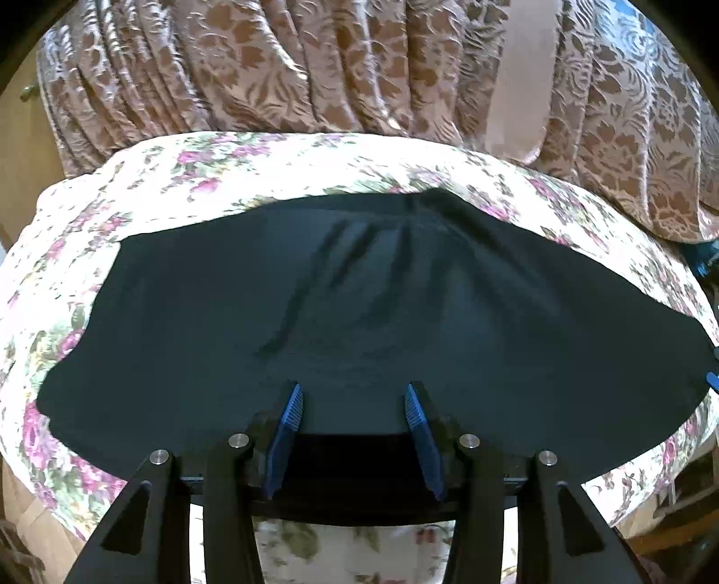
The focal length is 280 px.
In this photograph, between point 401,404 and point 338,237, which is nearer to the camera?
point 401,404

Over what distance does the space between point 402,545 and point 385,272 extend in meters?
0.163

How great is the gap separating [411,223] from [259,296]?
0.403 ft

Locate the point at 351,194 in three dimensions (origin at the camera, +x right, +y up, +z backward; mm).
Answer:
(-2, 101, -222)

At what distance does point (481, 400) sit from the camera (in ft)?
0.428

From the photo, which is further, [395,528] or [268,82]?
[268,82]

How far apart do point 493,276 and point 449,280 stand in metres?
0.036

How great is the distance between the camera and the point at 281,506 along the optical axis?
0.336 feet

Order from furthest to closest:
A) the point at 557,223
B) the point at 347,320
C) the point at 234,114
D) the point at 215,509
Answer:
the point at 234,114, the point at 557,223, the point at 347,320, the point at 215,509

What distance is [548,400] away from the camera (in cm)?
12.8

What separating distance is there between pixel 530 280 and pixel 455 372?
0.099 meters

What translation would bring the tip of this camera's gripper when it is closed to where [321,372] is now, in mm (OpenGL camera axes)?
(-16, 4, -9)

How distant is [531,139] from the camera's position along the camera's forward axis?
375 mm

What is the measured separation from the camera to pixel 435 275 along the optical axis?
17.4 centimetres

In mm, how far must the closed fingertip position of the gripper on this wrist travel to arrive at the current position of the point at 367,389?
8

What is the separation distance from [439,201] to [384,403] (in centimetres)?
17.2

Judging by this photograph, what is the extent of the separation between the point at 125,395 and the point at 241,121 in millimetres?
535

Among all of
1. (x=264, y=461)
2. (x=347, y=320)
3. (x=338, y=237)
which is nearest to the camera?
(x=264, y=461)

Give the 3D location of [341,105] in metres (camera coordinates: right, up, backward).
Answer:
(-0.022, 0.382, -0.404)

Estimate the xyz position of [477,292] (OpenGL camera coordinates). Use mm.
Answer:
(81, 13, -168)

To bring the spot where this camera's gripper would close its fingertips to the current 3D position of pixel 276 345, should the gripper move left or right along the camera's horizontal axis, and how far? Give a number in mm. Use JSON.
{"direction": "left", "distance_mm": 43}

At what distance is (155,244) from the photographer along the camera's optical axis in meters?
0.192

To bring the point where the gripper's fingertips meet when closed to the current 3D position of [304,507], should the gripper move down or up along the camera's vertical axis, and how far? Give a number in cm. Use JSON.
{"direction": "down", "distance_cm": 5.4}

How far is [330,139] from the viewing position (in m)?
0.390

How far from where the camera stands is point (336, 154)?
1.143ft

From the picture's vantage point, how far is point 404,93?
379 millimetres

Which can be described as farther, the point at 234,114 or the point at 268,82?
the point at 234,114
